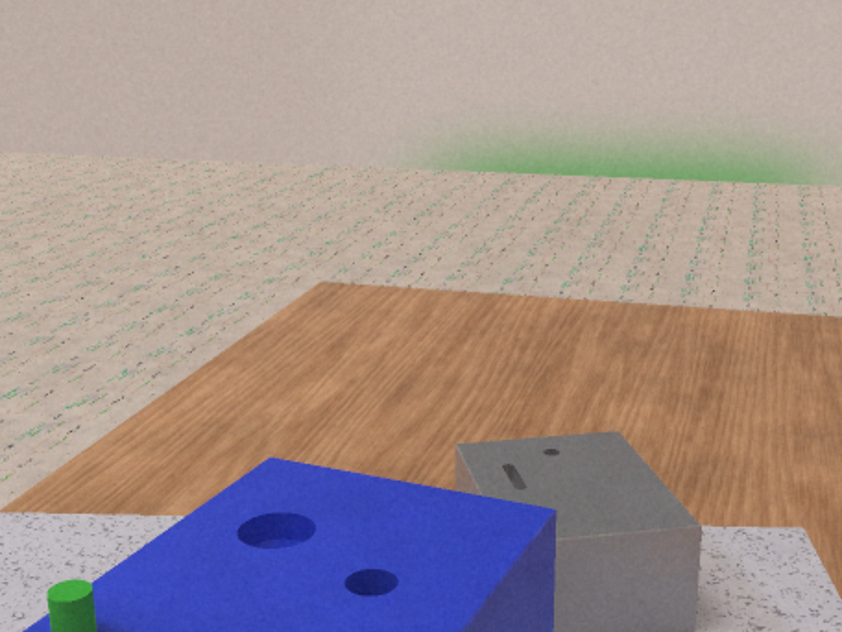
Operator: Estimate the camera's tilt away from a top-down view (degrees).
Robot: 73
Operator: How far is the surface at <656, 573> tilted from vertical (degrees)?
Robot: 0
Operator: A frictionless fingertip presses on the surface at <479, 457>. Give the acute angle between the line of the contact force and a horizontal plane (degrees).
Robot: 90
